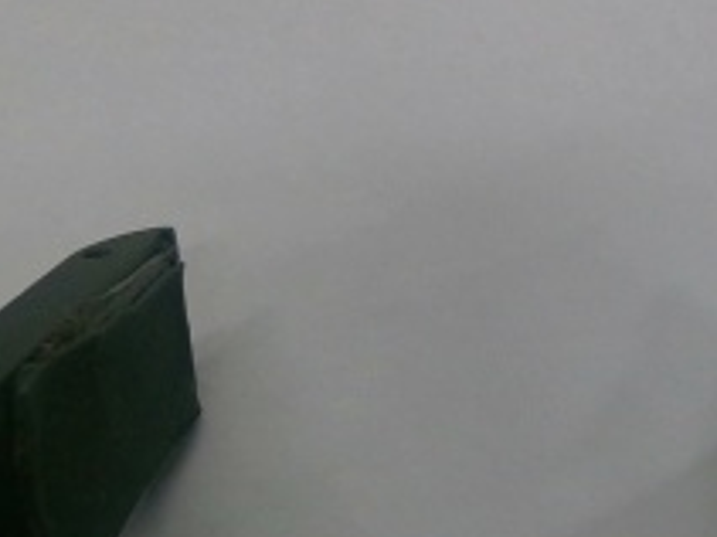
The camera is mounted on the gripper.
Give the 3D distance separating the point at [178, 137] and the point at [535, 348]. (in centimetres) About 7.2 centimetres.
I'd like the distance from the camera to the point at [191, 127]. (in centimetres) 13.5 centimetres, roughly.
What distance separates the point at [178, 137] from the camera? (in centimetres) The depth is 13.4 centimetres.
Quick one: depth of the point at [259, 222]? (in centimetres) About 12.1 centimetres from the camera.
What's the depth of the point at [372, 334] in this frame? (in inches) 4.2 inches, roughly.
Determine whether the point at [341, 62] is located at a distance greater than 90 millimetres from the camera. yes
